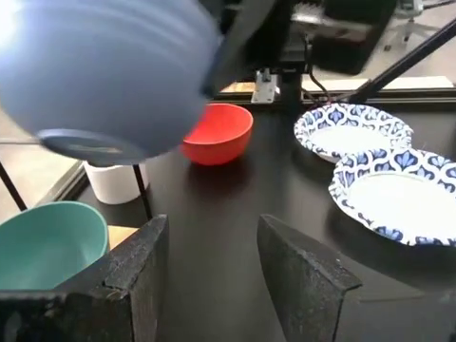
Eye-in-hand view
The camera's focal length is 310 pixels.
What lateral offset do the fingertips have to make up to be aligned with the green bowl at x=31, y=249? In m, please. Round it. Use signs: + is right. -0.19
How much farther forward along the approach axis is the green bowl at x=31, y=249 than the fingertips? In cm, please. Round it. 20
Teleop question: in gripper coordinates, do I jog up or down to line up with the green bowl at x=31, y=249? down
